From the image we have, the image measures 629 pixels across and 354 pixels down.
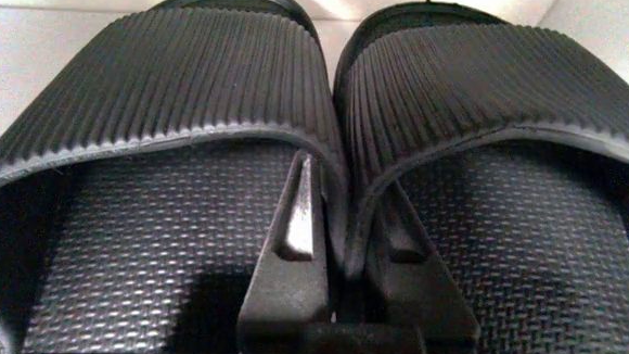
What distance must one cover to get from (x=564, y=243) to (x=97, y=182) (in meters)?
0.16

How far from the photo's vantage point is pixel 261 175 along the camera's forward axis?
12.8cm

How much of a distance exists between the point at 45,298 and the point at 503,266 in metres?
0.14

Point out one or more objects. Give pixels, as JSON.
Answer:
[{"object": "slippers", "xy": [184, 106]}]

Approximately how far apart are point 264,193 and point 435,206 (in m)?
0.06

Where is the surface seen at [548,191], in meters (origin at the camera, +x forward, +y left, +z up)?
(0.130, -0.086, -0.005)

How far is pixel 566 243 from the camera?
121mm

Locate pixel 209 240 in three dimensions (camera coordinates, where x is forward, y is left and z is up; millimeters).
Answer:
(116, 34, -21)

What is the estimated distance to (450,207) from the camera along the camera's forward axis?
126 mm

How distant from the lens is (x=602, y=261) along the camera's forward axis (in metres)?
0.12

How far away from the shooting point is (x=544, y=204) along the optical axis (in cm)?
12.7

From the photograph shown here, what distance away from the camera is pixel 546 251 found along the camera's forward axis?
12.0 centimetres

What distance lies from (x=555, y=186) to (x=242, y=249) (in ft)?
0.38

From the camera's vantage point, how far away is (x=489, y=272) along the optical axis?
0.382ft

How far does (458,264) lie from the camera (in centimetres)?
11.8
